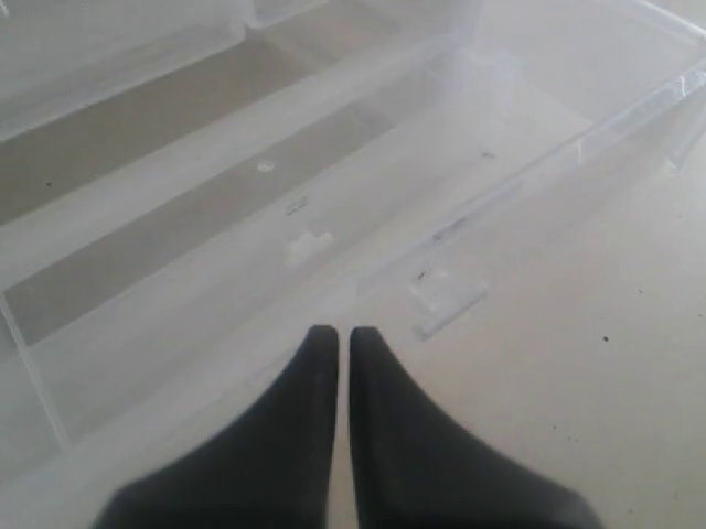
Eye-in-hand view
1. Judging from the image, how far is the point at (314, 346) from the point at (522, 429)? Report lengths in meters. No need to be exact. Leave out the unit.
0.19
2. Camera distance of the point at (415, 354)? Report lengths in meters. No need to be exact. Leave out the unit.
0.28
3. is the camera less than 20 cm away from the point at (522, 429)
no
